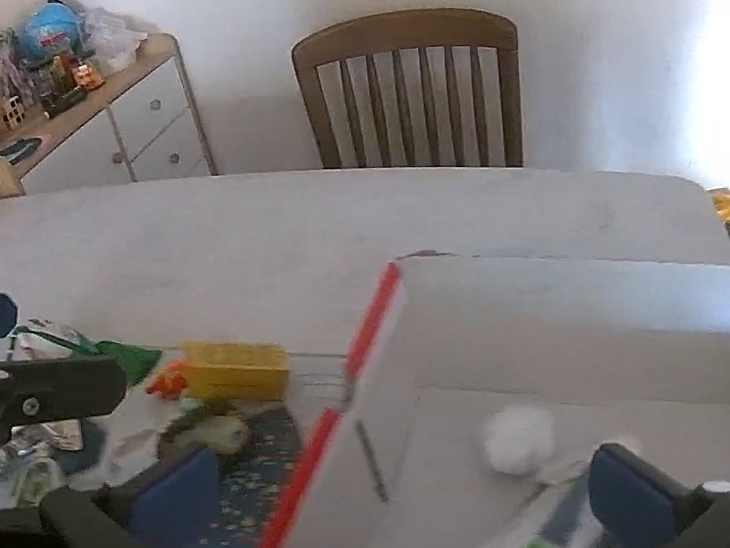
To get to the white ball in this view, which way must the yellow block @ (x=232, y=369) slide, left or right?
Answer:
right
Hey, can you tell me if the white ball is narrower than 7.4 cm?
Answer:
yep
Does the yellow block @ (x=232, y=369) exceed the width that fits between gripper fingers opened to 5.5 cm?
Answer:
nope
